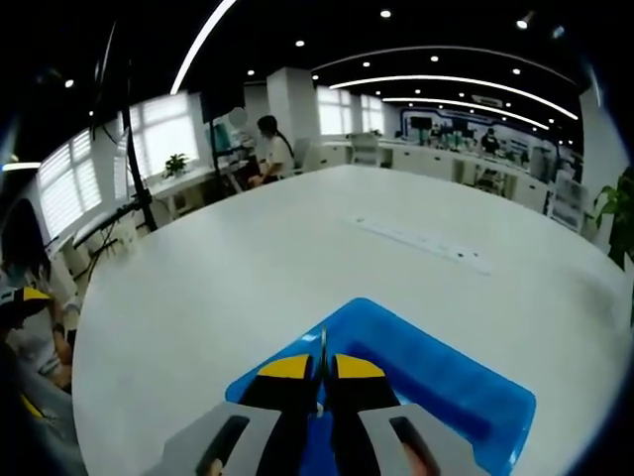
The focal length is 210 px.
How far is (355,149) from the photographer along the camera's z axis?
102.17 inches

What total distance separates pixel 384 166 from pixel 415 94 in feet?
13.38

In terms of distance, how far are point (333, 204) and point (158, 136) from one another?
4.15m

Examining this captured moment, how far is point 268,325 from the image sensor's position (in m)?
0.20

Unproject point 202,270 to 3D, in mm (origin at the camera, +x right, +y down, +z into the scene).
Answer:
(-187, 24, 299)

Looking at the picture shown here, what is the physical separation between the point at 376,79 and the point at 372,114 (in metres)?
1.54

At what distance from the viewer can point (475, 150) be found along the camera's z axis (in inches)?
131.00

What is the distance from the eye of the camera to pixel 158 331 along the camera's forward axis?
19.2cm

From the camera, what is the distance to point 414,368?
127mm

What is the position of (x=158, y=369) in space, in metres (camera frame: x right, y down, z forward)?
(-0.170, 0.120, 0.148)

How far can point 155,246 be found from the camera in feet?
1.31

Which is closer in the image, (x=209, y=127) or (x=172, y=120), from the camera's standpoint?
(x=209, y=127)

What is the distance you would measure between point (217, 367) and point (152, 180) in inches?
166.87

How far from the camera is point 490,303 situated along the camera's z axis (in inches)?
7.43

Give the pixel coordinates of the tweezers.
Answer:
[323,345]

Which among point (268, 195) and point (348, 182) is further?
point (348, 182)

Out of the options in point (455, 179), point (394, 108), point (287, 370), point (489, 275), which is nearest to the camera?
point (287, 370)

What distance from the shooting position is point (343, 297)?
23.3 cm
